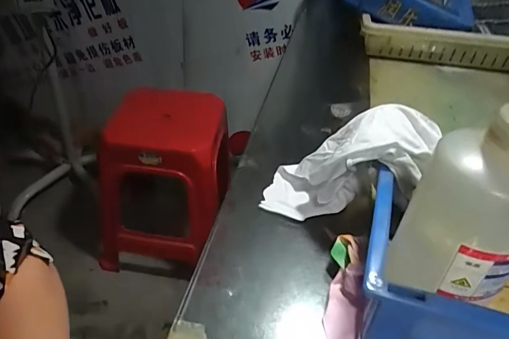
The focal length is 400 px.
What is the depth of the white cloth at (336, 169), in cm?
39.7
